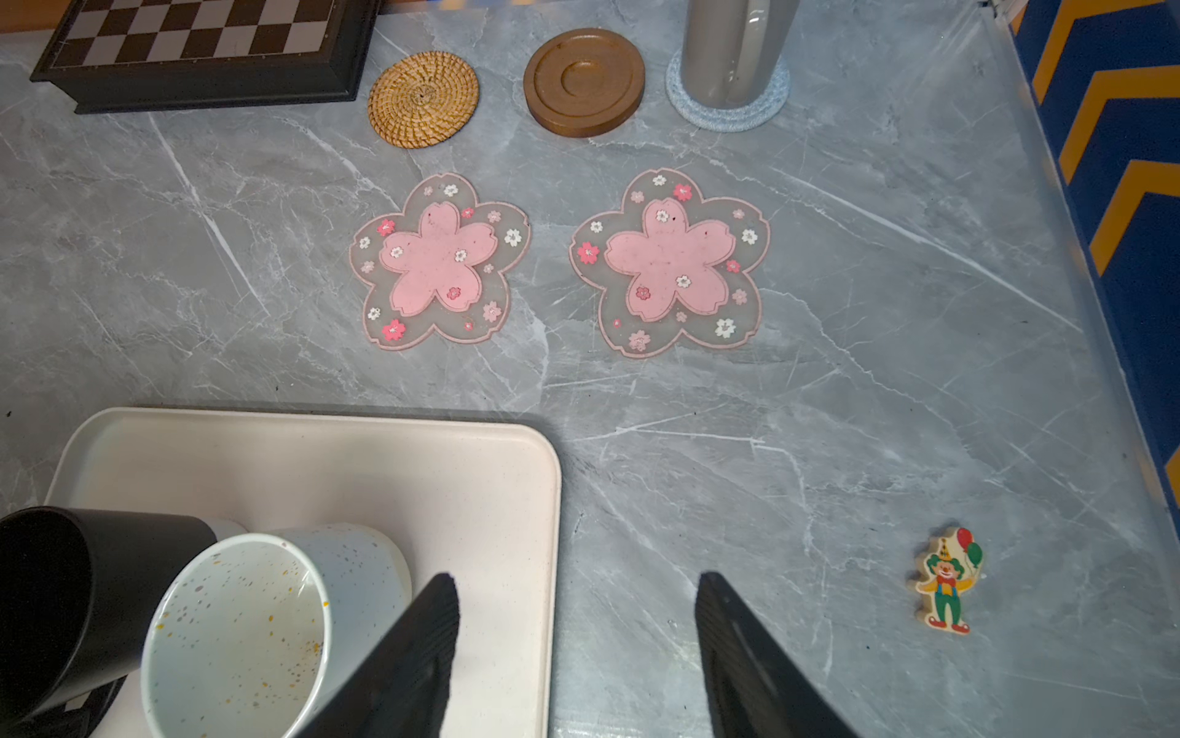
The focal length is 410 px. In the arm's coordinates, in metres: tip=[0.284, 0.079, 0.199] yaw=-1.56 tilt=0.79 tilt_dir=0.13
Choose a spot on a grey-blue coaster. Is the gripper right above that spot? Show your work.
Grey-blue coaster: pixel (739, 119)
Going straight down, the gripper lands at: (605, 534)
Gap right in the image ≈ 0.122 m
Gap up in the image ≈ 0.306 m
Image right, in the arm's axes = (cos(yaw), sin(yaw)) = (cos(-1.56), sin(-1.56)) = (0.011, -1.000)
Image up, in the arm's axes = (-sin(yaw), cos(yaw)) = (1.000, 0.011)
Move = gap right * image right + gap up * image up = 0.122 * (0.011, -1.000) + 0.306 * (1.000, 0.011) = (0.307, -0.119) m
Target = tip + move = (0.284, 0.079) + (0.307, -0.119) = (0.591, -0.040) m
Length of the move = sqrt(0.307^2 + (-0.119)^2) = 0.329 m
Lined up (within 0.02 m)? 0.329 >= 0.02, so no
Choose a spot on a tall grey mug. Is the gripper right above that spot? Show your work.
Tall grey mug: pixel (751, 39)
Going straight down, the gripper lands at: (605, 534)
Gap right in the image ≈ 0.105 m
Gap up in the image ≈ 0.278 m
Image right, in the arm's axes = (cos(yaw), sin(yaw)) = (cos(-1.56), sin(-1.56)) = (0.011, -1.000)
Image up, in the arm's axes = (-sin(yaw), cos(yaw)) = (1.000, 0.011)
Move = gap right * image right + gap up * image up = 0.105 * (0.011, -1.000) + 0.278 * (1.000, 0.011) = (0.279, -0.102) m
Target = tip + move = (0.284, 0.079) + (0.279, -0.102) = (0.563, -0.023) m
Length of the move = sqrt(0.279^2 + (-0.102)^2) = 0.297 m
Lined up (within 0.02 m)? 0.297 >= 0.02, so no
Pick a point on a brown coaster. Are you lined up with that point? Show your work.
Brown coaster: pixel (584, 75)
Going straight down, the gripper lands at: (605, 534)
Gap right in the image ≈ -0.008 m
Gap up in the image ≈ 0.365 m
Image right, in the arm's axes = (cos(yaw), sin(yaw)) = (cos(-1.56), sin(-1.56)) = (0.011, -1.000)
Image up, in the arm's axes = (-sin(yaw), cos(yaw)) = (1.000, 0.011)
Move = gap right * image right + gap up * image up = -0.008 * (0.011, -1.000) + 0.365 * (1.000, 0.011) = (0.365, 0.012) m
Target = tip + move = (0.284, 0.079) + (0.365, 0.012) = (0.649, 0.091) m
Length of the move = sqrt(0.365^2 + 0.012^2) = 0.365 m
Lined up (within 0.02 m)? 0.365 >= 0.02, so no
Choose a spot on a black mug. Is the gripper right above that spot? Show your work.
Black mug: pixel (92, 567)
Going straight down, the gripper lands at: (605, 534)
Gap right in the image ≈ -0.236 m
Gap up in the image ≈ -0.007 m
Image right, in the arm's axes = (cos(yaw), sin(yaw)) = (cos(-1.56), sin(-1.56)) = (0.011, -1.000)
Image up, in the arm's axes = (-sin(yaw), cos(yaw)) = (1.000, 0.011)
Move = gap right * image right + gap up * image up = -0.236 * (0.011, -1.000) + (-0.007) * (1.000, 0.011) = (-0.010, 0.236) m
Target = tip + move = (0.284, 0.079) + (-0.010, 0.236) = (0.274, 0.315) m
Length of the move = sqrt((-0.010)^2 + 0.236^2) = 0.236 m
Lined up (within 0.02 m)? 0.236 >= 0.02, so no
